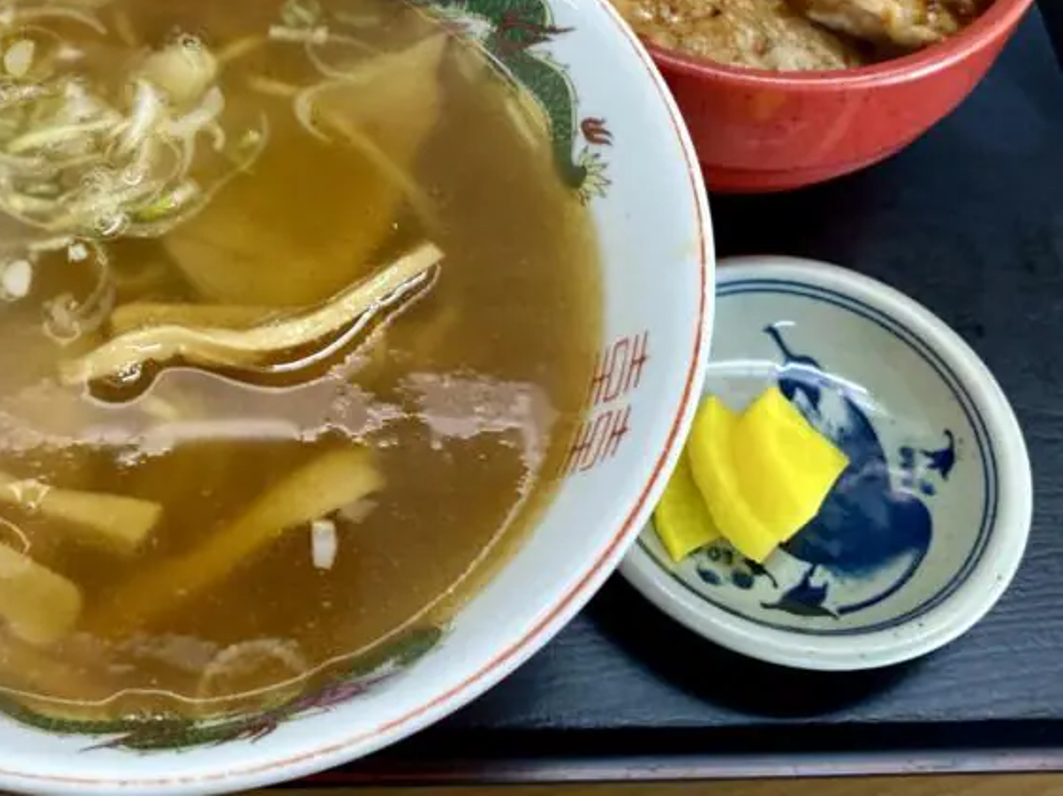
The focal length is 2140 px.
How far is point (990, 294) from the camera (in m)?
0.511
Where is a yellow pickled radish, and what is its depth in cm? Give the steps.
Position in the image: (725, 481)
Endpoints: (700, 403), (755, 562)
Apparent size = √((755 - 700)² + (562 - 403)²) = 168 px
Real size ≈ 3.6 cm
Distance = focal length · real size / apparent size = 2140 · 3.6 / 168 = 45.9 cm
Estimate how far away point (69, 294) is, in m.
0.467
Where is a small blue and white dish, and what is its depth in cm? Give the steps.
Position in the image: (888, 496)
Endpoints: (857, 276), (857, 666)
Apparent size = 666 - 276 = 390 px
Real size ≈ 8.7 cm
Distance = focal length · real size / apparent size = 2140 · 8.7 / 390 = 47.7 cm
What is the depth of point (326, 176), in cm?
48.5
